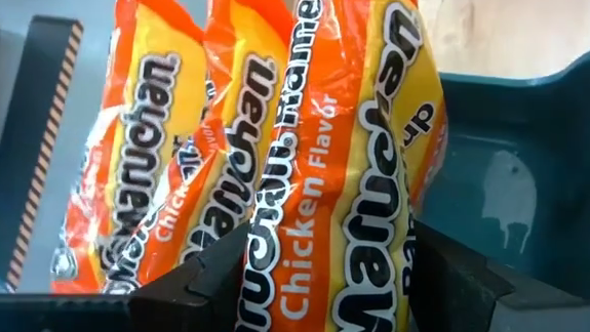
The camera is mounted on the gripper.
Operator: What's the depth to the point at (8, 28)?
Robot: Approximately 2075 millimetres.
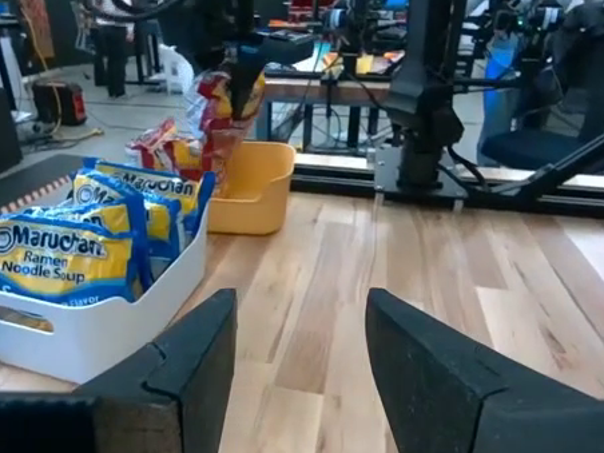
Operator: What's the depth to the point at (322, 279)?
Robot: Approximately 454 millimetres.
